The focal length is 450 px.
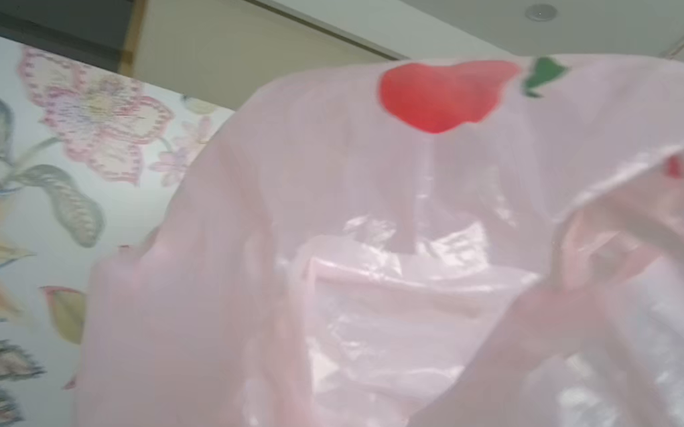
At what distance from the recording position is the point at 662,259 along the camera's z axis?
127mm

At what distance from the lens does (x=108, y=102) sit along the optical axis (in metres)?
0.521

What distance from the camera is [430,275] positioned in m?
0.081

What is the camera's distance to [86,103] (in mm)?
513

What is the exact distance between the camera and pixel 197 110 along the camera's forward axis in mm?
554

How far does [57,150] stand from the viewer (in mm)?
502

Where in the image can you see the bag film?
(491, 310)

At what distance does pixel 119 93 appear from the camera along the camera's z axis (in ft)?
1.723
